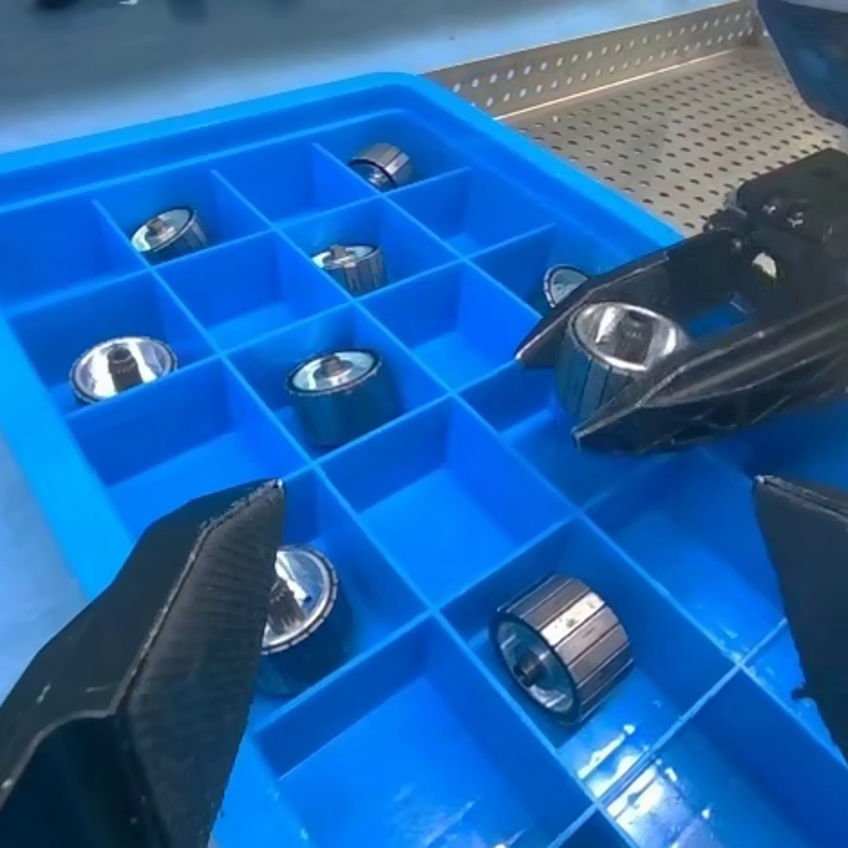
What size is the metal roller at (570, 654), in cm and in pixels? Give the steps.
Actual size ~ 3.2 cm
Edge pixels: (520, 597), (605, 694)
Apparent size = sqrt((605 - 520)**2 + (694 - 597)**2) = 129 px
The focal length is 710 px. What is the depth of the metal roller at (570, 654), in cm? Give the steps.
Distance from the camera = focal length * actual size / apparent size = 710 * 3.2 / 129 = 17.6 cm
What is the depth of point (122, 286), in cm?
25.0
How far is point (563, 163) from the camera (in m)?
0.301
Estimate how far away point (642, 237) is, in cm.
27.0
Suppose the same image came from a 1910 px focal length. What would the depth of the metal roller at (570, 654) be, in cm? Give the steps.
Distance from the camera = focal length * actual size / apparent size = 1910 * 3.2 / 129 = 47.4 cm
